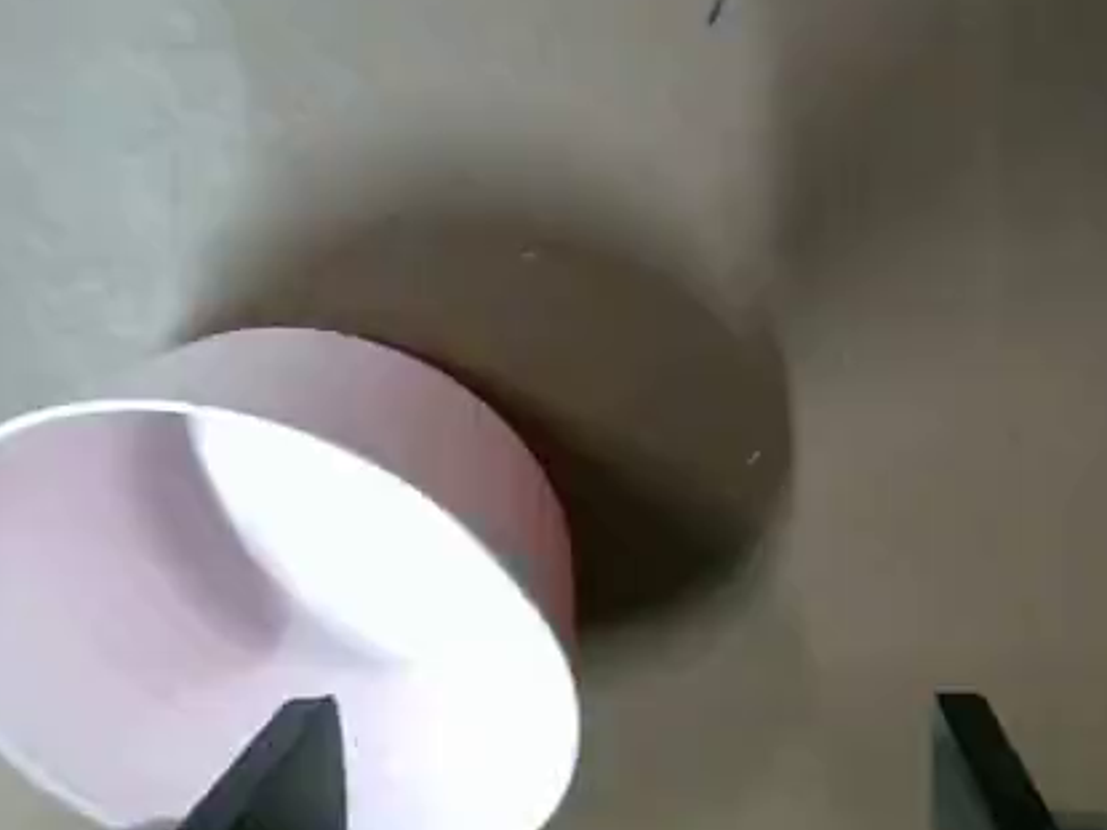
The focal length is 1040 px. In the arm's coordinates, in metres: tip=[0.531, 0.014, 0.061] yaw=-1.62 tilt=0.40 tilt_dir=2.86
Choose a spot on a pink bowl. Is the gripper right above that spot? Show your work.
Pink bowl: at (292, 513)
Spot straight below the gripper: (690, 469)
Error right in the picture ≈ -0.088 m
Error up in the picture ≈ -0.017 m
Picture right, in the arm's axes = (cos(yaw), sin(yaw)) = (cos(-1.62), sin(-1.62)) = (-0.049, -0.999)
Picture up, in the arm's axes = (-sin(yaw), cos(yaw)) = (0.999, -0.049)
Move = error right × picture right + error up × picture up = -0.088 × (-0.049, -0.999) + (-0.017) × (0.999, -0.049) = (-0.013, 0.089) m
New position = tip + move = (0.531, 0.014) + (-0.013, 0.089) = (0.518, 0.103) m
Distance to move = √((-0.013)² + 0.089²) = 0.090 m
Lined up (within 0.02 m)? 0.090 ≥ 0.02, so no
